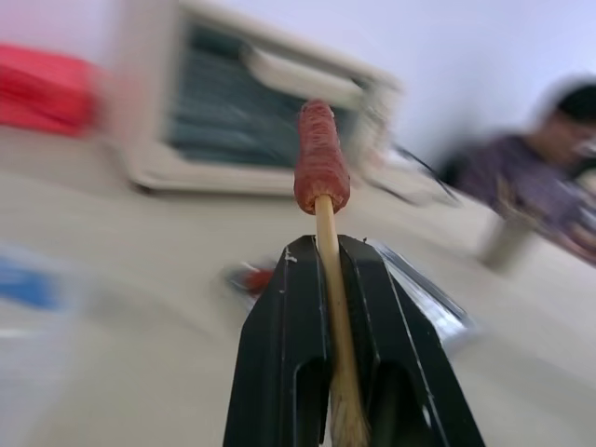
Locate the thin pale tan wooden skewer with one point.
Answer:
(331, 308)

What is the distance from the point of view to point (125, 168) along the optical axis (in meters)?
0.398

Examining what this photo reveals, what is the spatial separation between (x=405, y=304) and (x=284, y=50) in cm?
36.9

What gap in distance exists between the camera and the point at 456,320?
34.8cm

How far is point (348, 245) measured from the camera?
88 millimetres

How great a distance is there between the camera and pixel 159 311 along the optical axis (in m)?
0.238

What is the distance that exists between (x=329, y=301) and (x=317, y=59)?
0.389 metres

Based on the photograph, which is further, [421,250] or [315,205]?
[421,250]

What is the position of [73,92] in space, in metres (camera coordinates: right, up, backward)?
(-0.281, 0.166, -0.462)

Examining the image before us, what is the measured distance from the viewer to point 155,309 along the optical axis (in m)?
0.238

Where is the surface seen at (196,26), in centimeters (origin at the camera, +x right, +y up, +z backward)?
(-8.8, 17.5, -32.3)

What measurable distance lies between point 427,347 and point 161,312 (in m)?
0.210

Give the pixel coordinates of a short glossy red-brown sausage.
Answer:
(321, 158)

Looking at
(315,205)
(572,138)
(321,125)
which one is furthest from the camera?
(572,138)

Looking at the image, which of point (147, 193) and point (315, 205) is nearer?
point (315, 205)

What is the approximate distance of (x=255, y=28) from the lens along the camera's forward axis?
35.0cm

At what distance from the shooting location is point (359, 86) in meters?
0.470

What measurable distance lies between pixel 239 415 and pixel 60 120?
20.87 inches

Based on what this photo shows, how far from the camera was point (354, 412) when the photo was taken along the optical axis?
0.063 metres
